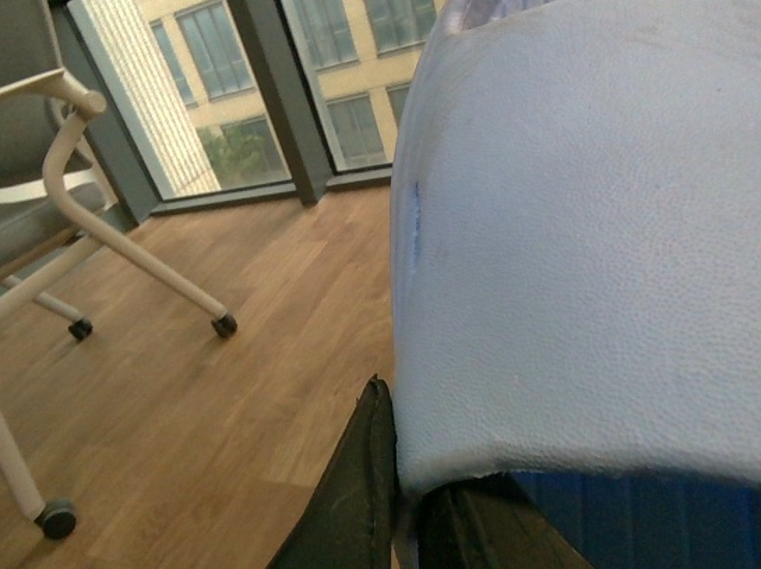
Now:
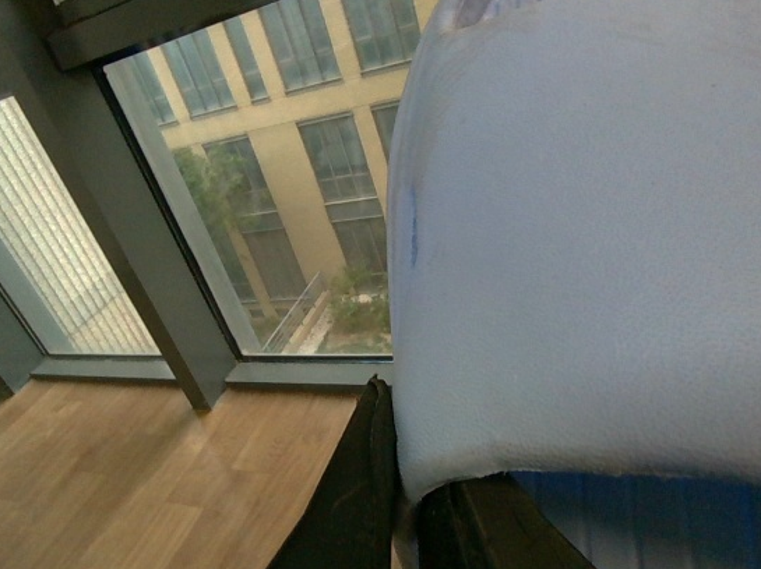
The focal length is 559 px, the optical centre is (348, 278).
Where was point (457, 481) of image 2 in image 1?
on the gripper
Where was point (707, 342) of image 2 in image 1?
on the gripper
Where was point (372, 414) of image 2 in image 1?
on the gripper
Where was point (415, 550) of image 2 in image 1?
on the gripper
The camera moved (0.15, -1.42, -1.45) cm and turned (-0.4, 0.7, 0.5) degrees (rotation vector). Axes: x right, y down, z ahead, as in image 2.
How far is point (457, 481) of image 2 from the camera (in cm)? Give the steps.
In image 1: it moves with the camera, so can't triangulate
Depth by eye ≈ 6.8 cm
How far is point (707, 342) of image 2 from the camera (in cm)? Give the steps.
In image 1: it moves with the camera, so can't triangulate
Depth by eye ≈ 6.1 cm
